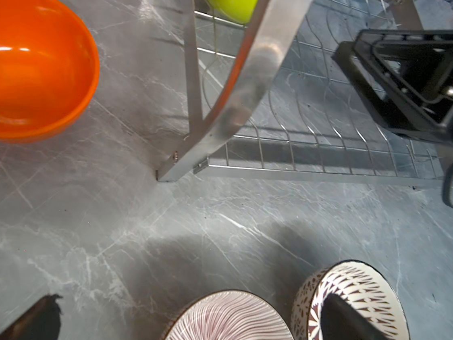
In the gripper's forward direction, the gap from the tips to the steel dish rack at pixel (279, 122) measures 0.248 meters.
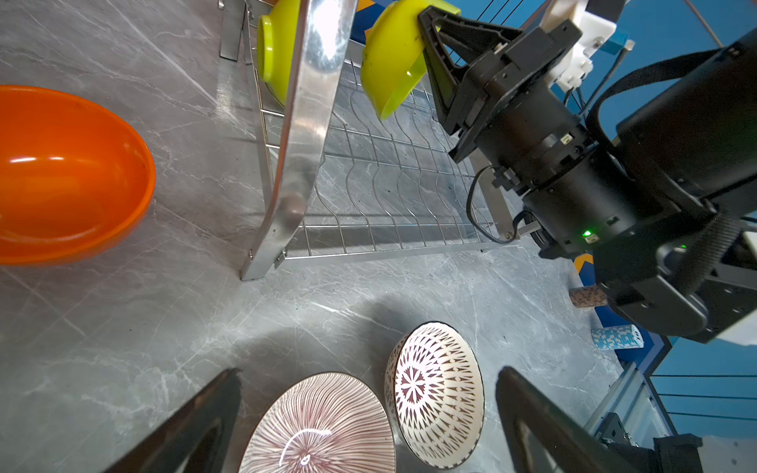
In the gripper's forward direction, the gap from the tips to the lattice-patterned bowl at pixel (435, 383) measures 0.130 meters.
